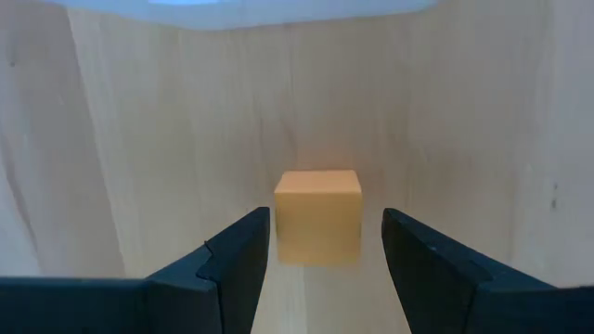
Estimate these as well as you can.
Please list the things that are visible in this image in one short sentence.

The image shows an orange block, two dark gripper fingers, a pale wood-like surface and part of a pale object with a curved edge.

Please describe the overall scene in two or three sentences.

Two dark gripper fingers extend into view from the bottom of the image, with a small orange block between them. The block rests on a pale, wood-like surface. Part of a pale, smooth object with a curved edge is visible at the top.

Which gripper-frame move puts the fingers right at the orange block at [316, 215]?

left 0.004 meters; up 0.005 meters; back 0.004 meters

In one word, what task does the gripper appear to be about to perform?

Grasping

